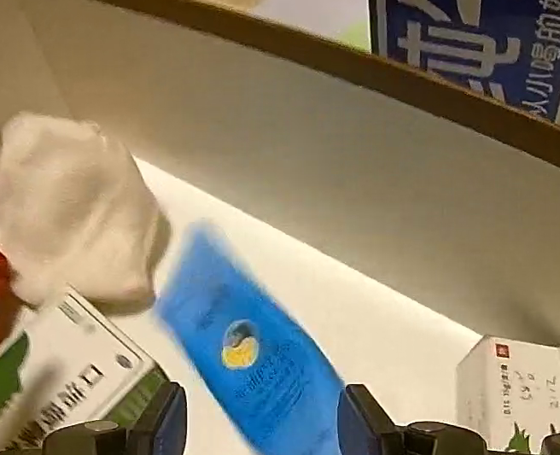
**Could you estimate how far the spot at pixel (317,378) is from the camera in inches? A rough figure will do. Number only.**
9

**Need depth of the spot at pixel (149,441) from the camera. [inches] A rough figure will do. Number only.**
4

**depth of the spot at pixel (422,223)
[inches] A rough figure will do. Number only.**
8

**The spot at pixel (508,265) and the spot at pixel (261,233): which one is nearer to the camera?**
spot at pixel (508,265)

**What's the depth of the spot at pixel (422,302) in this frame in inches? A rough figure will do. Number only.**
10

